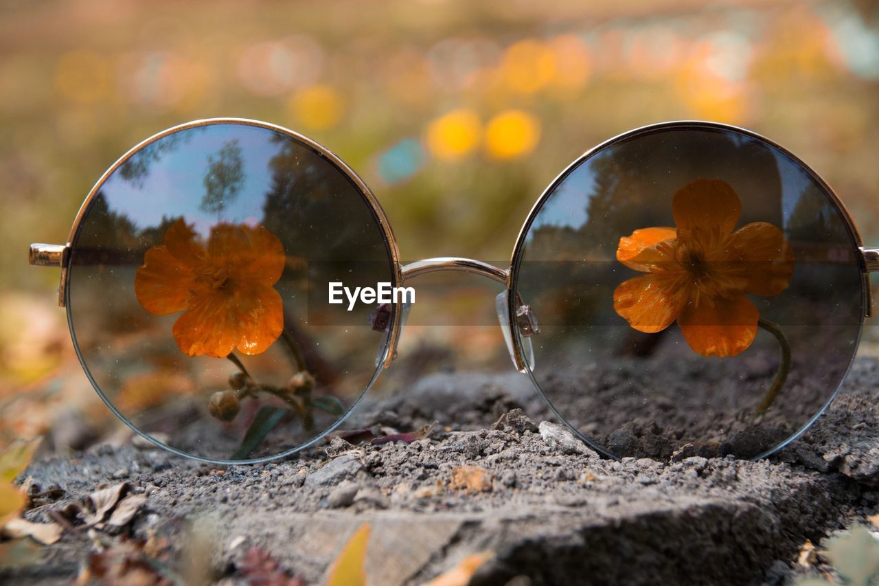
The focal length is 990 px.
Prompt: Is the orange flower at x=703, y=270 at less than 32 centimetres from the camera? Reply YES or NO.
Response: YES

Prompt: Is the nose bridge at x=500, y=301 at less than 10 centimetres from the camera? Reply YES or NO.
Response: NO

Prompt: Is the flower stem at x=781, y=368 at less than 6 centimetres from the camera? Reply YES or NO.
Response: NO

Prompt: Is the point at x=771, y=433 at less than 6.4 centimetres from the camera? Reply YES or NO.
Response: NO

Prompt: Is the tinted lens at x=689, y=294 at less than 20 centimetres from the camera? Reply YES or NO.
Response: YES

